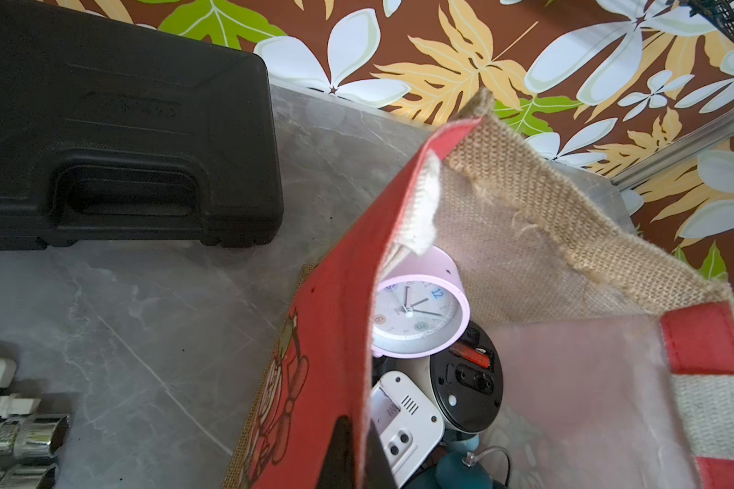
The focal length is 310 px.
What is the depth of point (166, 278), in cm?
28.0
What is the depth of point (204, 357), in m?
0.271
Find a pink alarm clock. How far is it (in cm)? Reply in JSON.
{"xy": [420, 308], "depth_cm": 22.5}
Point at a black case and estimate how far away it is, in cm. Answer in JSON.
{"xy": [97, 128], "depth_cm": 23.6}
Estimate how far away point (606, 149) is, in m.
0.652
